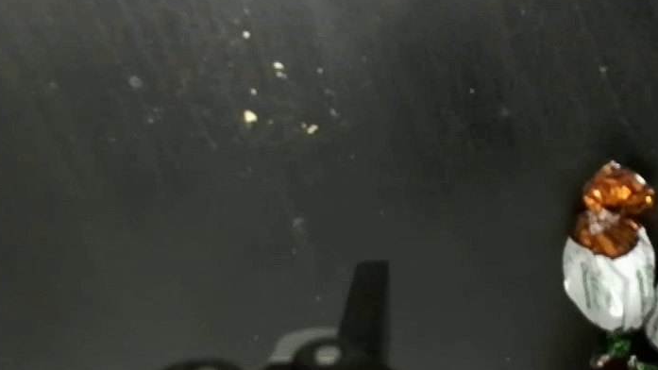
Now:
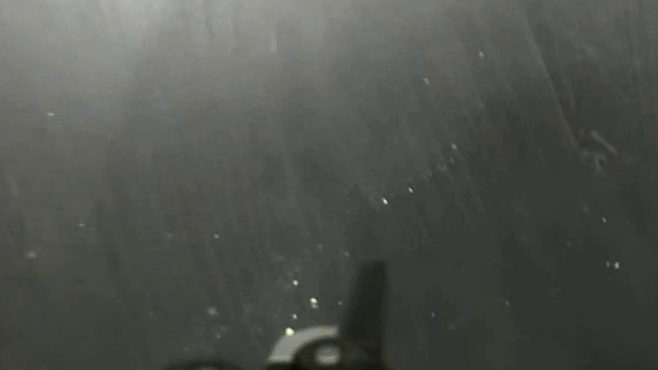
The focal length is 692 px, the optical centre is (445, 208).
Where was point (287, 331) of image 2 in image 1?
[255, 123]
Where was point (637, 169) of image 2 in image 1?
out of view
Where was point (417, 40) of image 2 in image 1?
out of view
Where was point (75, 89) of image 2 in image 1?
out of view
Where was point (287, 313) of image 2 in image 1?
[251, 94]
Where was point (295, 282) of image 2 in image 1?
[255, 42]
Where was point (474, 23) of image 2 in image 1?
out of view
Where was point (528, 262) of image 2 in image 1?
[657, 3]
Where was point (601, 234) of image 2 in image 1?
out of view
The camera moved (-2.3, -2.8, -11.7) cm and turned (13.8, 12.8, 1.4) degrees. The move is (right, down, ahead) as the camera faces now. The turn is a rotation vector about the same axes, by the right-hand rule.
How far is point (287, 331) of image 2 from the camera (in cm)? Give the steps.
In image 1: (255, 123)
Lens distortion: small
Without the rotation = (255, 123) rotated by (-13.8, -12.8, -1.4) degrees = (74, 298)
Disparity in x = 74 - 287 = -213 px
Pixels from centre = 74 - 445 = -371 px
Depth = (focal length · move right - pixels from centre · move ahead) / disparity = (692 · (-2.3) - (-371) · (-11.7)) / (-213) = (-1591.6 - 4340.7) / (-213) = -5932.3 / (-213) = 27.9 cm
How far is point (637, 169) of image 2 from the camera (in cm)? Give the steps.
In image 1: out of view, so can't triangulate
Depth by eye ≈ 26.6 cm
